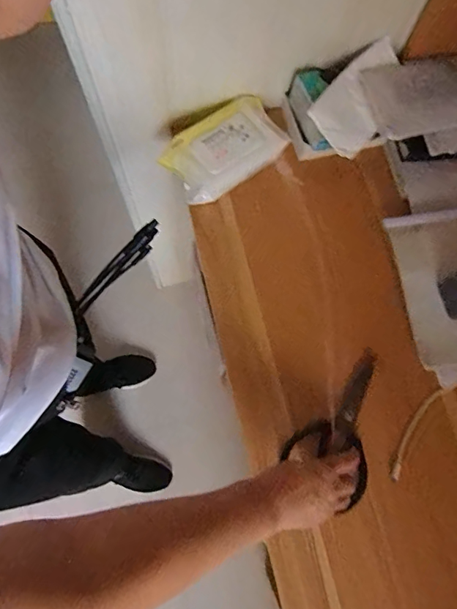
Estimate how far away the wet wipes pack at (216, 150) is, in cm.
64.6
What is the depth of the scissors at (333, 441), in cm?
57.9
